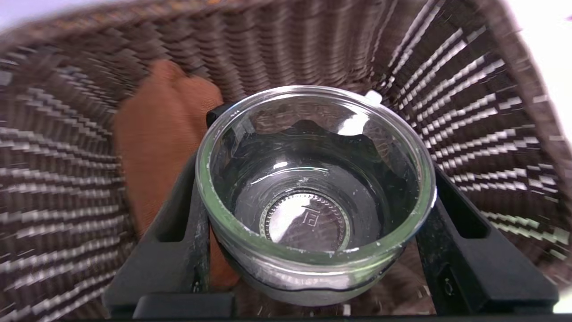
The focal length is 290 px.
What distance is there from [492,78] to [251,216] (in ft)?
0.53

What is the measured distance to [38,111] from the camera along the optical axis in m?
0.17

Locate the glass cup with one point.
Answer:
(313, 192)

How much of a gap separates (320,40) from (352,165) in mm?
119

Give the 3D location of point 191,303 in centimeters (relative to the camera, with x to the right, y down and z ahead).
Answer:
(-2.0, 3.1, 6.2)

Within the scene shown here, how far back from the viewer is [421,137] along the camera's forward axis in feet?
0.76

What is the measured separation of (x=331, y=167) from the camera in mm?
132

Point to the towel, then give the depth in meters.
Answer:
[161, 134], 0.167 meters

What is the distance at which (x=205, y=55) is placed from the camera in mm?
192

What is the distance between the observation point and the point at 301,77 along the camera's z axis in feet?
0.78

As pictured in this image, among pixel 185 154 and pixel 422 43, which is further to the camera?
pixel 422 43

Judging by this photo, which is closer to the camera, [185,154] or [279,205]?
[279,205]

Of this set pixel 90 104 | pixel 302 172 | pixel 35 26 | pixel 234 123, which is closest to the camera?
pixel 234 123

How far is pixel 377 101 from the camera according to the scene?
0.25 metres

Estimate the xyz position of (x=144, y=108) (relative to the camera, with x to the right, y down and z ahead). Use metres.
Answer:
(-0.084, -0.030, 0.173)

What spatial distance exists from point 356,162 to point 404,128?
0.085 feet

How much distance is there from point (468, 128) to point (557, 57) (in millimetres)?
187

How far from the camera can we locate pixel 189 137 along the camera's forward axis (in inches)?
6.60

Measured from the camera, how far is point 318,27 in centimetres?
19.5
